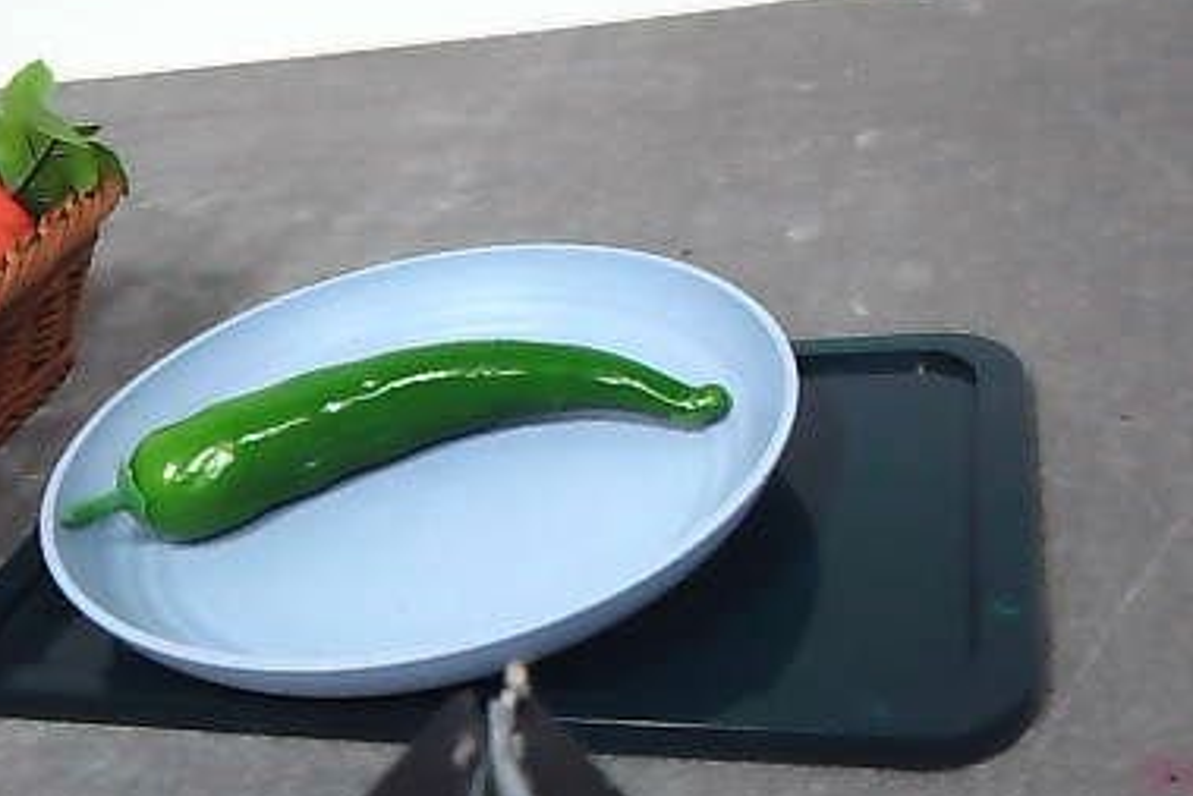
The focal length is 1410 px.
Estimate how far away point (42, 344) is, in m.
0.479
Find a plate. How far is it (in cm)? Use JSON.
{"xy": [476, 555], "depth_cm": 35.8}
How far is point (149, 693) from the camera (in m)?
0.339
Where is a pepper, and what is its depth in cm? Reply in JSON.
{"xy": [281, 445], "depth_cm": 37.9}
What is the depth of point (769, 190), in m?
0.530
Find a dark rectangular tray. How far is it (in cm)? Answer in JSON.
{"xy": [860, 627], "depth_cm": 31.1}
